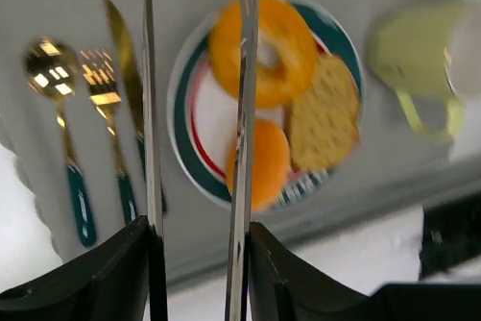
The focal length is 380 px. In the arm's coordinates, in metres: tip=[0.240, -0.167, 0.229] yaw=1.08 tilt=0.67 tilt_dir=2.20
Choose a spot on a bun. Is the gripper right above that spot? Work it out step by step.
Bun: pixel (259, 166)
Spot straight below the gripper: (131, 138)
Error right in the image ≈ 0.102 m
Error up in the image ≈ -0.021 m
Image right, in the arm's axes = (cos(yaw), sin(yaw)) = (cos(1.08), sin(1.08)) = (0.471, 0.882)
Image up, in the arm's axes = (-sin(yaw), cos(yaw)) = (-0.882, 0.471)
Move = error right × image right + error up × image up = 0.102 × (0.471, 0.882) + (-0.021) × (-0.882, 0.471) = (0.067, 0.080) m
New position = tip + move = (0.240, -0.167) + (0.067, 0.080) = (0.307, -0.087) m
Distance to move = √(0.067² + 0.080²) = 0.104 m
Lined up (within 0.02 m)? 0.104 ≥ 0.02, so no
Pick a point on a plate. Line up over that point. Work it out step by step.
Plate: pixel (180, 94)
Spot straight below the gripper: (131, 138)
Error right in the image ≈ 0.043 m
Error up in the image ≈ 0.038 m
Image right, in the arm's axes = (cos(yaw), sin(yaw)) = (cos(1.08), sin(1.08)) = (0.471, 0.882)
Image up, in the arm's axes = (-sin(yaw), cos(yaw)) = (-0.882, 0.471)
Move = error right × image right + error up × image up = 0.043 × (0.471, 0.882) + 0.038 × (-0.882, 0.471) = (-0.013, 0.056) m
New position = tip + move = (0.240, -0.167) + (-0.013, 0.056) = (0.227, -0.111) m
Distance to move = √((-0.013)² + 0.056²) = 0.057 m
Lined up to begin with (within 0.02 m)? 0.057 ≥ 0.02, so no
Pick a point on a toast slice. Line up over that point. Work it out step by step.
Toast slice: pixel (325, 123)
Spot straight below the gripper: (131, 138)
Error right in the image ≈ 0.182 m
Error up in the image ≈ 0.010 m
Image right, in the arm's axes = (cos(yaw), sin(yaw)) = (cos(1.08), sin(1.08)) = (0.471, 0.882)
Image up, in the arm's axes = (-sin(yaw), cos(yaw)) = (-0.882, 0.471)
Move = error right × image right + error up × image up = 0.182 × (0.471, 0.882) + 0.010 × (-0.882, 0.471) = (0.077, 0.165) m
New position = tip + move = (0.240, -0.167) + (0.077, 0.165) = (0.317, -0.002) m
Distance to move = √(0.077² + 0.165²) = 0.182 m
Lined up to begin with (within 0.02 m)? 0.182 ≥ 0.02, so no
